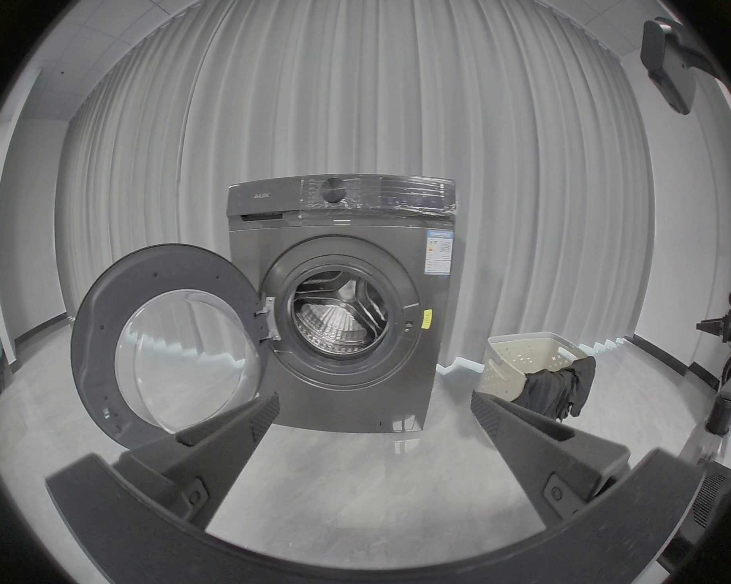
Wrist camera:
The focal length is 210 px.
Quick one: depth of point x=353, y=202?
Looks like 0.46m.
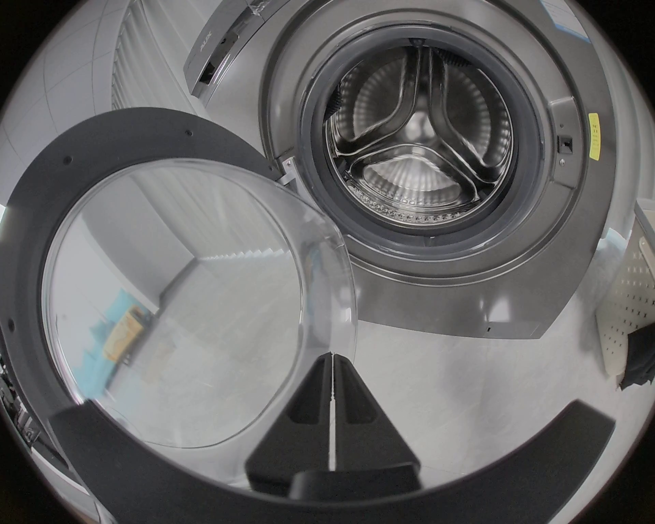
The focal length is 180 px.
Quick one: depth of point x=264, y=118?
Looks like 0.23m.
